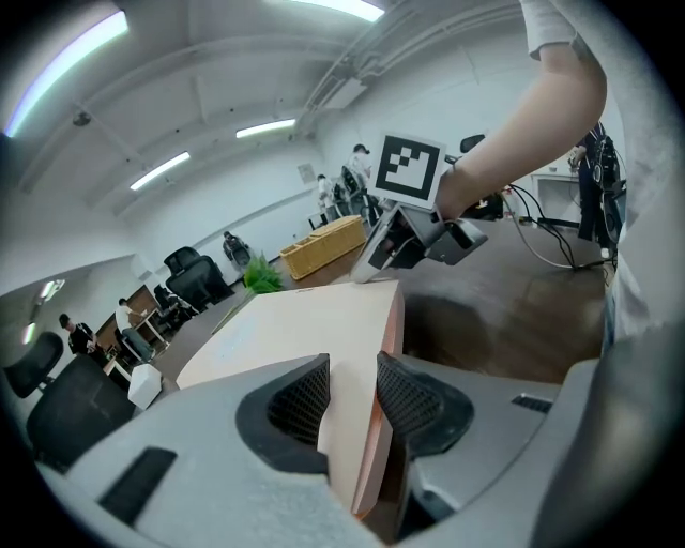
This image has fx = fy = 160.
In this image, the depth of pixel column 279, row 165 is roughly 3742 mm.
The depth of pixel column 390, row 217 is 178 mm.
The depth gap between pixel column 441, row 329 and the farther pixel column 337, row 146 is 3464 mm.
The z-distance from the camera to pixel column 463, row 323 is 176 mm.
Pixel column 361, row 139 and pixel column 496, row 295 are 4255 mm apart.
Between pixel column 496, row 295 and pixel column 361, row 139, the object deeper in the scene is pixel column 361, row 139.
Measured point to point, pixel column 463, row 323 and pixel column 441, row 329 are 30 mm apart.
